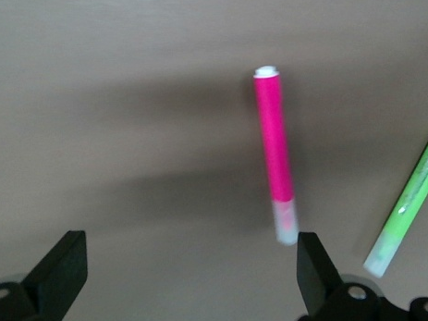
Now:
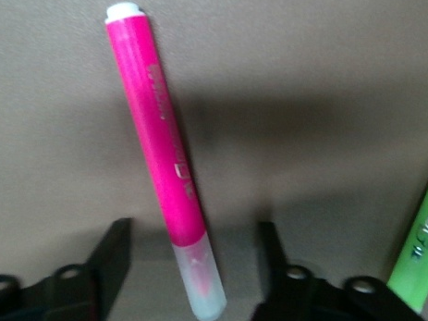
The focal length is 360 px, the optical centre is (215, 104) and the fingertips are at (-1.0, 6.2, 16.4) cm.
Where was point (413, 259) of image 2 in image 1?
[400, 214]
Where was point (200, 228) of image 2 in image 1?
[292, 194]
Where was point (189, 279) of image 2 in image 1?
[280, 220]
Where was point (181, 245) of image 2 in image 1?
[280, 202]
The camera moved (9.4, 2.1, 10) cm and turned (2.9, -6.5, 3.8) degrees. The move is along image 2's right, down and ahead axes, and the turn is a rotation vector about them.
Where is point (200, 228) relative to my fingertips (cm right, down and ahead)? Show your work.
In image 1: (292, 194)
Lens distortion: small
With the camera's turn undone = (292, 194) rotated by (-2.9, 6.5, -3.8) degrees = (344, 210)
Parallax in x = 344 - 200 = 144 px
Pixels from centre = 344 - 215 = 129 px
Depth = (focal length * move right - pixels from centre * move ahead) / parallax = (360 * 9.4 - 129 * 10) / 144 = (3384 - 1290) / 144 = 2094 / 144 = 14.5 cm
Right of the camera = (x - centre x) * depth / focal length = (200 - 215) * 14.5 / 360 = -0.6 cm
Down from the camera = (y - centre y) * depth / focal length = (228 - 104) * 14.5 / 360 = 5.0 cm
From the fingertips = (right, down, depth) - fingertips = (-0.6, 5.0, 14.5) - (-1.0, 6.2, 16.4) = (0.4, -1.2, -1.9) cm
If I closed now, would that point be between the fingertips? maybe
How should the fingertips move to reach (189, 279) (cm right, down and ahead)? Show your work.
In image 1: (280, 220)
Lens distortion: small
With the camera's turn undone = (280, 220) rotated by (-2.9, 6.5, -3.8) degrees = (333, 238)
Parallax in x = 333 - 189 = 144 px
Pixels from centre = 333 - 215 = 118 px
Depth = (focal length * move right - pixels from centre * move ahead) / parallax = (360 * 9.4 - 118 * 10) / 144 = (3384 - 1180) / 144 = 2204 / 144 = 15.3 cm
Right of the camera = (x - centre x) * depth / focal length = (189 - 215) * 15.3 / 360 = -1.1 cm
Down from the camera = (y - centre y) * depth / focal length = (279 - 104) * 15.3 / 360 = 7.4 cm
From the fingertips = (right, down, depth) - fingertips = (-1.1, 7.4, 15.3) - (-1.0, 6.2, 16.4) = (-0.1, 1.2, -1.1) cm
If I closed now, would that point be between the fingertips? maybe
